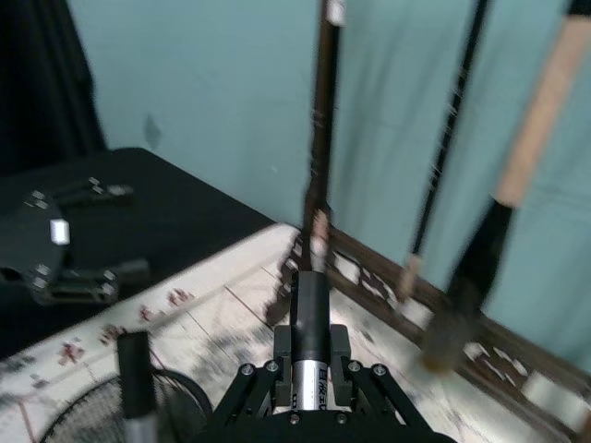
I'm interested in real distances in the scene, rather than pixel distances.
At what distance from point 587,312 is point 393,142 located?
289mm

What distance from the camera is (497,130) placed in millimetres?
395

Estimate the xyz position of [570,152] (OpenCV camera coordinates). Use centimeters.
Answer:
(26.0, -6.5, 33.8)

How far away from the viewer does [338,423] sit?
0.357 ft

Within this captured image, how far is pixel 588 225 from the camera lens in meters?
0.357

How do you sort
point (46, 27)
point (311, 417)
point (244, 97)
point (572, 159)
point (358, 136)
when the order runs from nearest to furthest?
1. point (311, 417)
2. point (572, 159)
3. point (358, 136)
4. point (244, 97)
5. point (46, 27)

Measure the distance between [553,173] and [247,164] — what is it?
51.0cm

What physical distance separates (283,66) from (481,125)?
0.308m

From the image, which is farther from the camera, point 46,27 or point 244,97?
point 46,27

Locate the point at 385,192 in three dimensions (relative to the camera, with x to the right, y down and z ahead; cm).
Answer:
(13.3, -4.2, 52.2)

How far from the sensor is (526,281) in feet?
1.367

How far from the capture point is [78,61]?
0.914 meters

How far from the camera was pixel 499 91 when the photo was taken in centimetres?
37.7

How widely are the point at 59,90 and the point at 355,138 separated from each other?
31.78 inches

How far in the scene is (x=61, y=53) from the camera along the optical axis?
879mm

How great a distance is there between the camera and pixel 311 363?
0.151m

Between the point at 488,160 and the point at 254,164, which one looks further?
the point at 254,164

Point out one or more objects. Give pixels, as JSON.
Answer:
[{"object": "water-based marker", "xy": [311, 318]}]
